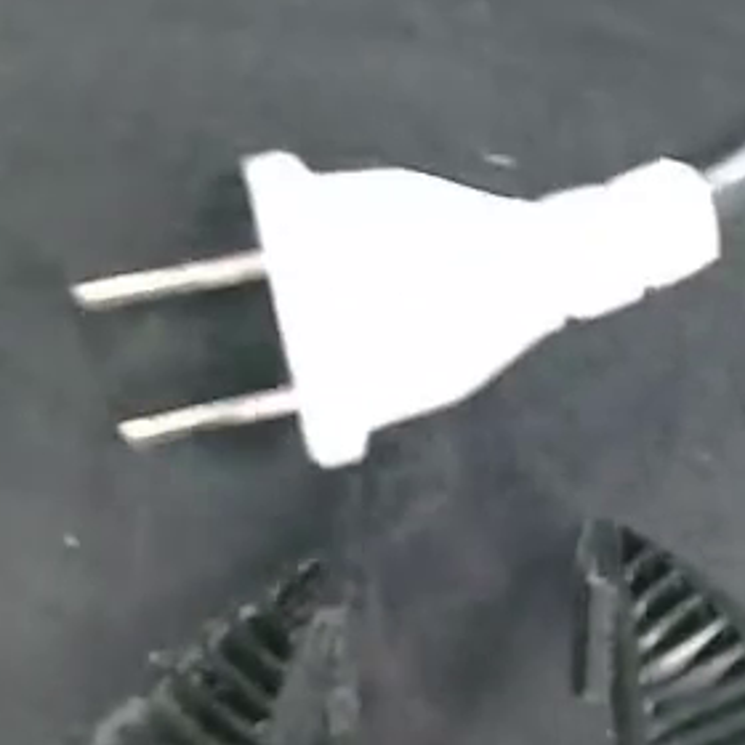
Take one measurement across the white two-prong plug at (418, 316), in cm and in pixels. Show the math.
Real size ≈ 2.3 cm
Opposite edges: (338, 173), (463, 396)
Size in the image = √((463 - 338)² + (396 - 173)²) = 256 px
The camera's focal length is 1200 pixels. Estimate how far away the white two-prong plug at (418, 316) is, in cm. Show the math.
Distance = focal length · real size / size in the image = 1200 · 2.3 / 256 = 10.8 cm
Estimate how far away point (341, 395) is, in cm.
10.5
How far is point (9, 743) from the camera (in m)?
0.117
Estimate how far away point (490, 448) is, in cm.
11.8
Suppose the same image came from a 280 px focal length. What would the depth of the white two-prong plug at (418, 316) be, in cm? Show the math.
Distance = focal length · real size / size in the image = 280 · 2.3 / 256 = 2.5 cm
